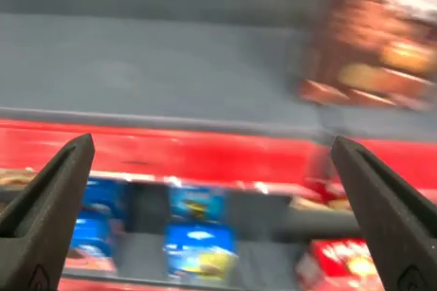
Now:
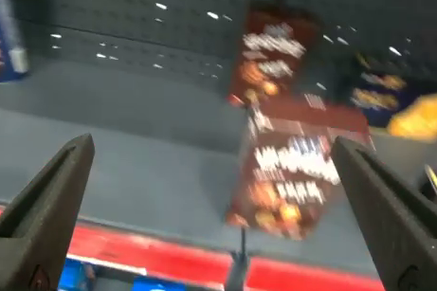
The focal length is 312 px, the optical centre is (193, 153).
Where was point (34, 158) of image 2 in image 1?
[16, 57]
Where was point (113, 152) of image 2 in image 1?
[121, 39]
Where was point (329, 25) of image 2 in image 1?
out of view
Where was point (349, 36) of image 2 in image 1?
out of view
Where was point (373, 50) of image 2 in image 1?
out of view
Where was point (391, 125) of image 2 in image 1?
out of view
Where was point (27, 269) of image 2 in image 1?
on the gripper
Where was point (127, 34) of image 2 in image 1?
out of view
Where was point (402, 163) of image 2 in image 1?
out of view
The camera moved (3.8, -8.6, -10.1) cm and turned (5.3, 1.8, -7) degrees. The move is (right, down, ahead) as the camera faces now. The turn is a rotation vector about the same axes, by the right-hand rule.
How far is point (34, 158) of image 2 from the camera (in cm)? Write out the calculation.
Same point in image 1: (16, 57)
Lens distortion: small
Corrected for the turn = (16, 57) rotated by (-5.3, -1.8, 7) degrees = (19, 65)
Shift in y = 65 - 158 = -93 px
Pixels from centre = 65 - 153 = -88 px
Depth = (focal length × move down - pixels from centre × move ahead) / shift = (312 × (-8.6) - (-88) × (-10.1)) / (-93) = (-2683.2 - 888.8) / (-93) = -3572 / (-93) = 38.4 cm
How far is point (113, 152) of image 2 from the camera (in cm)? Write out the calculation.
Same point in image 1: (121, 39)
Lens distortion: small
Corrected for the turn = (121, 39) rotated by (-5.3, -1.8, 7) degrees = (125, 62)
Shift in y = 62 - 152 = -90 px
Pixels from centre = 62 - 153 = -91 px
Depth = (focal length × move down - pixels from centre × move ahead) / shift = (312 × (-8.6) - (-91) × (-10.1)) / (-90) = (-2683.2 - 919.1) / (-90) = -3602.3 / (-90) = 40.0 cm
